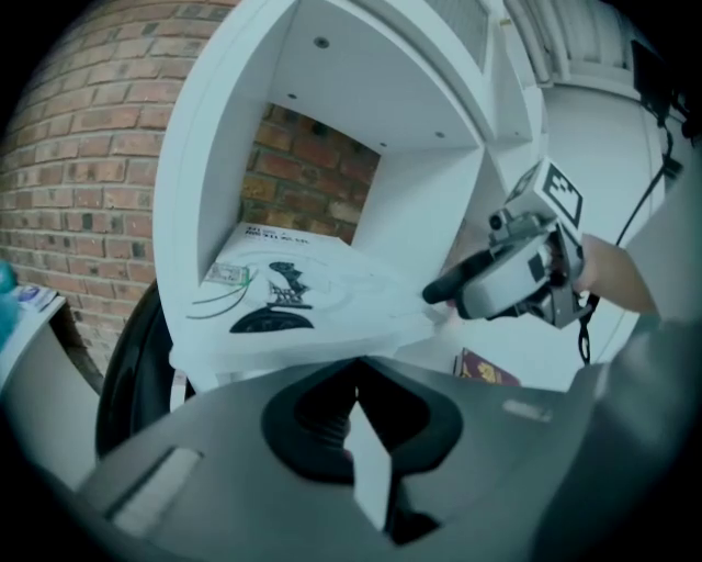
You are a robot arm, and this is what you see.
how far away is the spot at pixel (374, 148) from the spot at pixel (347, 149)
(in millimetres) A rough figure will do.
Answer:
90
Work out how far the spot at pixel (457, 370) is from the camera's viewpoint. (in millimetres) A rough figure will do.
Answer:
421
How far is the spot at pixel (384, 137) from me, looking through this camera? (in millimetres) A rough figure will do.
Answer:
244
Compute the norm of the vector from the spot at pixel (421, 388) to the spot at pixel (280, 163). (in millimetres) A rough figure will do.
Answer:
428
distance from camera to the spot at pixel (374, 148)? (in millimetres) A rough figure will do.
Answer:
305
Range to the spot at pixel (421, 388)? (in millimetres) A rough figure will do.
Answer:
61
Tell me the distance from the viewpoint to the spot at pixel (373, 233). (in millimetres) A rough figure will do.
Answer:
337
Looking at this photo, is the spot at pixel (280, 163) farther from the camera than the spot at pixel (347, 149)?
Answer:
nope
